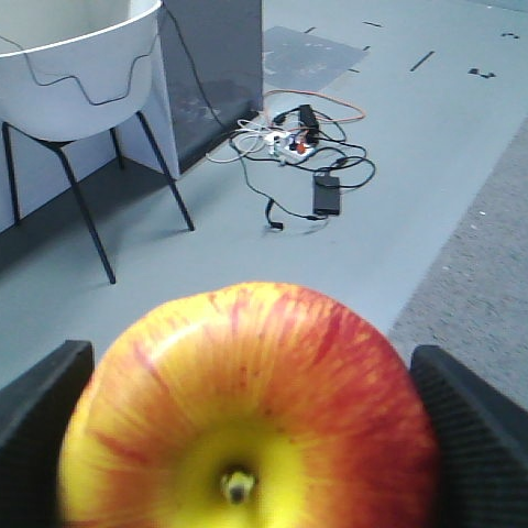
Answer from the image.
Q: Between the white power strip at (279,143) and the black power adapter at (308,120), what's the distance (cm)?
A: Straight line: 16.6 cm.
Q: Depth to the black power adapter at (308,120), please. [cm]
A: 231.6 cm or so.
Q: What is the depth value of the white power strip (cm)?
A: Close to 228.0 cm.
